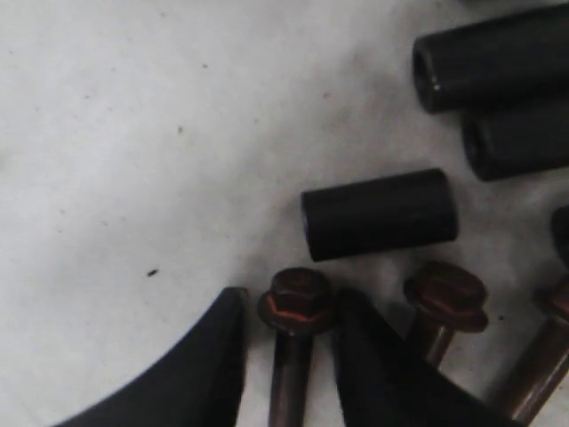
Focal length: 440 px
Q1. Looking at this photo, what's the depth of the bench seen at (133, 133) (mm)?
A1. 111 mm

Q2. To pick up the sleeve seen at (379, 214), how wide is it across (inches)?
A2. 0.6 in

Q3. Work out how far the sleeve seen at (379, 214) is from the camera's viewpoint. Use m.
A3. 0.095 m

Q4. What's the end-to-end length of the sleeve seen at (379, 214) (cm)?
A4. 3.2 cm

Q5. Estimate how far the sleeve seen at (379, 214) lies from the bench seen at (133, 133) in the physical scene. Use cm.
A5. 6.4 cm

